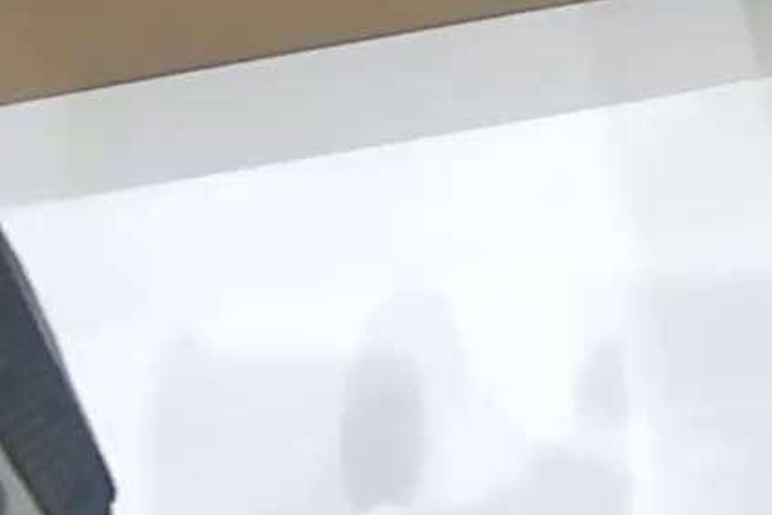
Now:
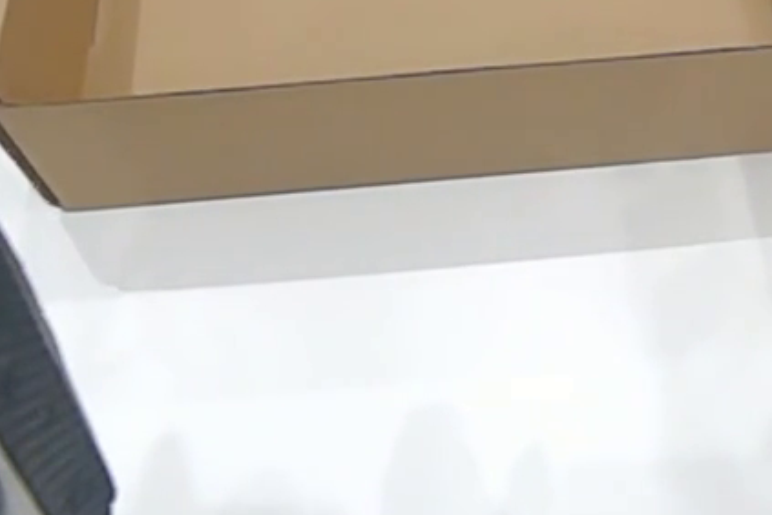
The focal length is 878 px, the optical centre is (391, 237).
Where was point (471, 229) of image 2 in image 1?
[411, 94]
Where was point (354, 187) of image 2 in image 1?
[270, 55]
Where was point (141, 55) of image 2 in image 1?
out of view
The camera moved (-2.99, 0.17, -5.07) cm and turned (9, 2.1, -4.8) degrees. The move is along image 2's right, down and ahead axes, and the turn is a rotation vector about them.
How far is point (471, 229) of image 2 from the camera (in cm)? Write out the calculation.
In image 1: (411, 94)
Lens distortion: small
Corrected for the turn = (411, 94) rotated by (-9, -2.1, 4.8) degrees = (385, 234)
Shift in x = 385 − 471 = -86 px
Pixels from centre = 385 − 391 = -6 px
Depth = (focal length × move right − pixels from centre × move ahead) ÷ shift = (878 × (-2.99) − (-6) × (-5.07)) ÷ (-86) = (-2625.22 − 30.42) ÷ (-86) = -2655.64 ÷ (-86) = 30.9 cm
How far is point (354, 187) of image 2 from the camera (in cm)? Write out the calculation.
In image 1: (270, 55)
Lens distortion: small
Corrected for the turn = (270, 55) rotated by (-9, -2.1, 4.8) degrees = (250, 184)
Shift in x = 250 − 354 = -104 px
Pixels from centre = 250 − 391 = -141 px
Depth = (focal length × move right − pixels from centre × move ahead) ÷ shift = (878 × (-2.99) − (-141) × (-5.07)) ÷ (-104) = (-2625.22 − 714.87) ÷ (-104) = -3340.09 ÷ (-104) = 32.1 cm
